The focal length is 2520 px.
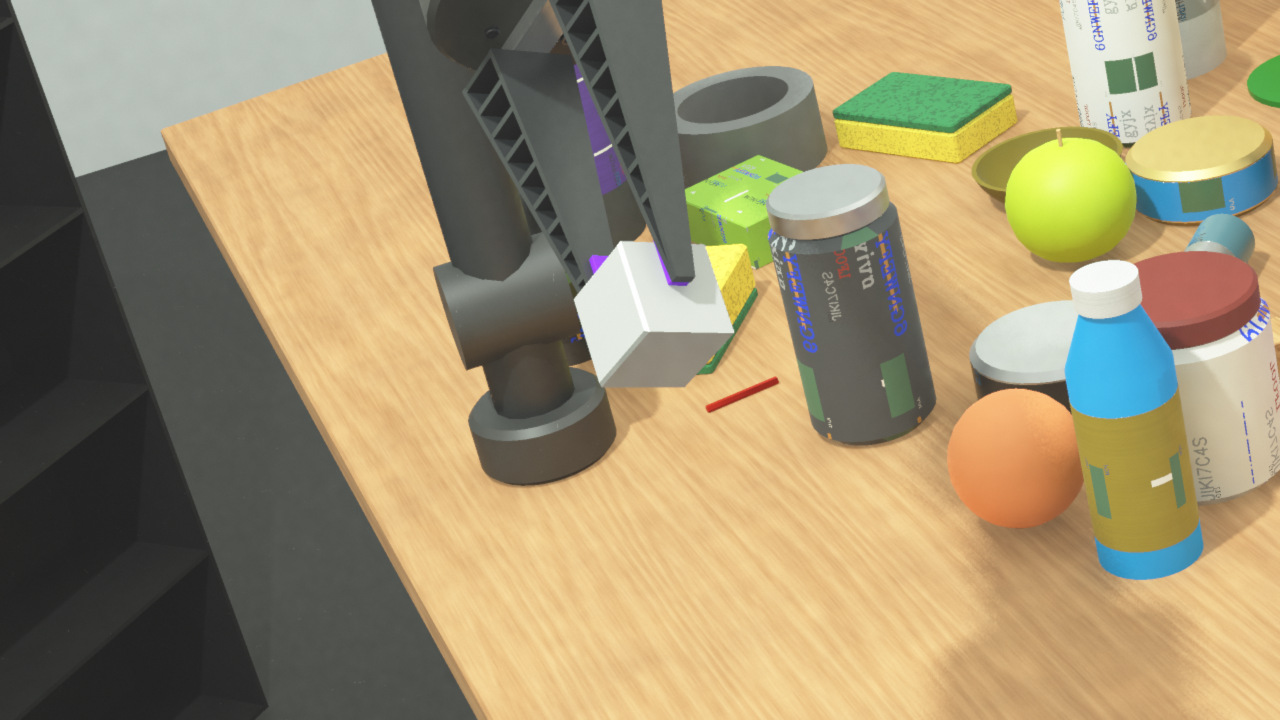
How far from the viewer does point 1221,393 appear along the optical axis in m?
1.162

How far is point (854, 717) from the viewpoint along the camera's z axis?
111.1 centimetres

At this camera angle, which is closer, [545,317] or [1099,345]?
[1099,345]

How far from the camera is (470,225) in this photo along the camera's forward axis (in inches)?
51.95

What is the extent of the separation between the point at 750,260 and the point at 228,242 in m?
0.441

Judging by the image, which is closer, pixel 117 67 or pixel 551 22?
pixel 551 22

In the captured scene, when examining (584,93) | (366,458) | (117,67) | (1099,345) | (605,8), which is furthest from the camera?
(117,67)

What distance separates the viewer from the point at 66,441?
100.45 inches

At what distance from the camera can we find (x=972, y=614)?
3.807ft

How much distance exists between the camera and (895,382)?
130.2 centimetres

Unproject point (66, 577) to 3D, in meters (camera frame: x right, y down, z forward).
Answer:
(-0.624, 0.237, 2.741)

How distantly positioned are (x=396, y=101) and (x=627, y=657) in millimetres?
878

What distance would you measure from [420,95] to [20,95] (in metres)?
1.311

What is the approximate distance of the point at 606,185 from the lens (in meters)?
1.605

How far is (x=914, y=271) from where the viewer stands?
1.493m

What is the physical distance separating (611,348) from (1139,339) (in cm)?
40.2

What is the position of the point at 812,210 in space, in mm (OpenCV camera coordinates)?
(87, -75, 1266)
